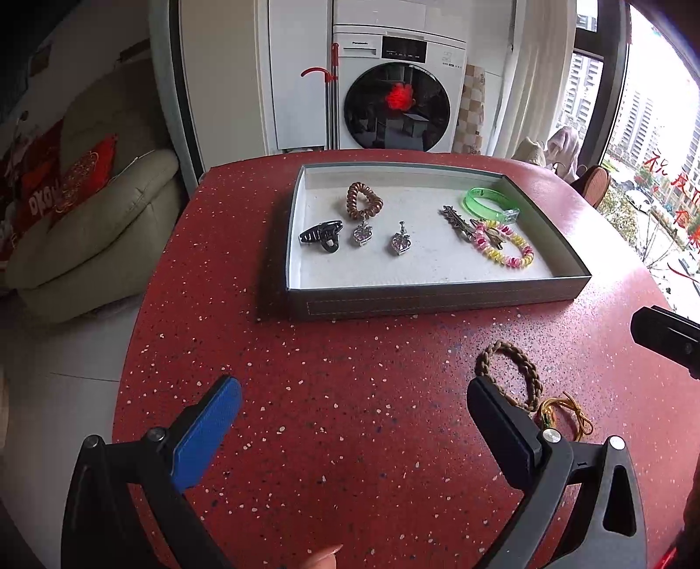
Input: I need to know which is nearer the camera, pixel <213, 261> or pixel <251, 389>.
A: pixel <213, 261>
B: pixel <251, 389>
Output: B
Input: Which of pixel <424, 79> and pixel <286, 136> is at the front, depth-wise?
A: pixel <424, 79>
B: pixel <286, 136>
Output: A
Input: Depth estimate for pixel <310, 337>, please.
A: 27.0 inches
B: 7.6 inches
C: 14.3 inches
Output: B
